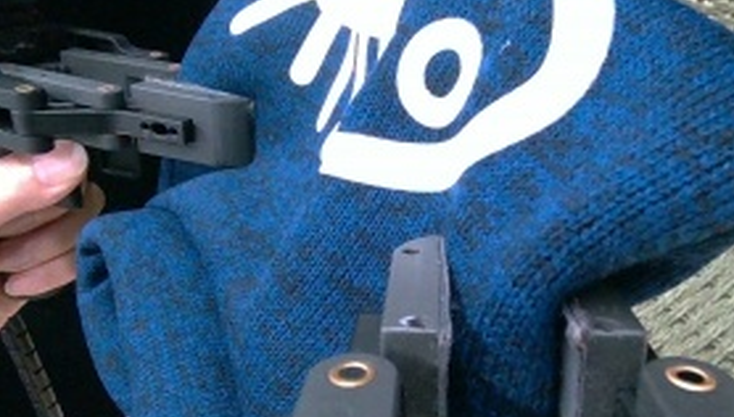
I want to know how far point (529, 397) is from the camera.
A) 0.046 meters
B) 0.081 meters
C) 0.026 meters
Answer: B)
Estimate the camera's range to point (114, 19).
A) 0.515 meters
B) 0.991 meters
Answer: A)
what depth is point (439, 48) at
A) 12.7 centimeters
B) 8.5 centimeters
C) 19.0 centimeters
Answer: A)
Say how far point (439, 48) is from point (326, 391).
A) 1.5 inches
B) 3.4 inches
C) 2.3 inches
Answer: B)
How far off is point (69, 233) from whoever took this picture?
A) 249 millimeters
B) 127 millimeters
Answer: A)
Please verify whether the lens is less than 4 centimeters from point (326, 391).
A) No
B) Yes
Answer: A)
